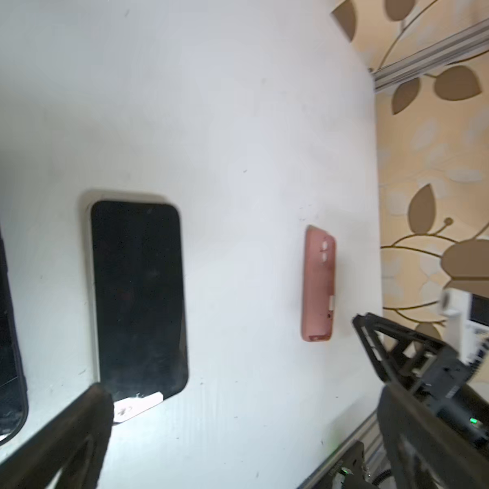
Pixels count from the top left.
(1) Facing the lens head-on, would the case @ (318, 287) be off to your right or left?
(1) left
(2) right
Solution: (1) left
(2) Before grasping, the arm should get the phone into the image centre. Should the camera yaw right or left?
(1) left
(2) right
Solution: (1) left
(3) Seen from the camera, to align the gripper with the phone, should I move the phone left or right?
(1) left
(2) right
Solution: (2) right
